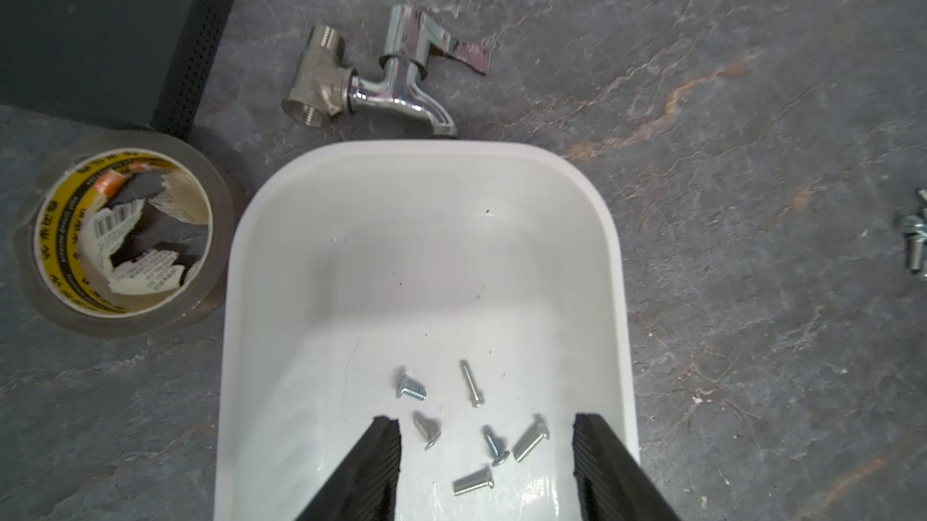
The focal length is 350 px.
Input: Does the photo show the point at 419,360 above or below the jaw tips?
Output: The point at 419,360 appears above the jaw tips in the photo.
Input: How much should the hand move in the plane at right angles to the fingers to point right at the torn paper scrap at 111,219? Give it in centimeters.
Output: That's 19.7 cm to the left and 1.5 cm up.
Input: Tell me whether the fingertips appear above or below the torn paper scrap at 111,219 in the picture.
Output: In the picture, the fingertips are below the torn paper scrap at 111,219.
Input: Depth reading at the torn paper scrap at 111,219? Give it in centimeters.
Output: Somewhere near 18.4 cm.
